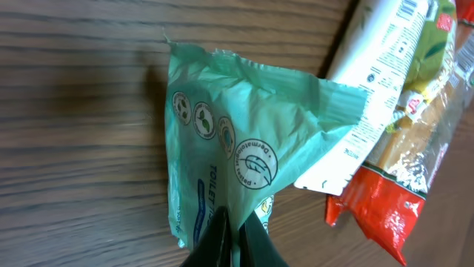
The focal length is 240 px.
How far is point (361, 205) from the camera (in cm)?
23.0
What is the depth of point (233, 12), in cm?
15.8
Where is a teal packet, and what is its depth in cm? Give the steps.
Pixel: (259, 117)
Edge pixels: (241, 225), (269, 66)
Span in pixels = √((269 − 241)² + (225 − 66)²) = 161 px
Real span ≈ 5.2 cm
Depth = focal length × real span ÷ span in pixels = 240 × 5.2 ÷ 161 = 7.8 cm
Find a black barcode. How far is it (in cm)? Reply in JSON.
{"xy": [464, 56], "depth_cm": 24.5}
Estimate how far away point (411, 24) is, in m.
0.183
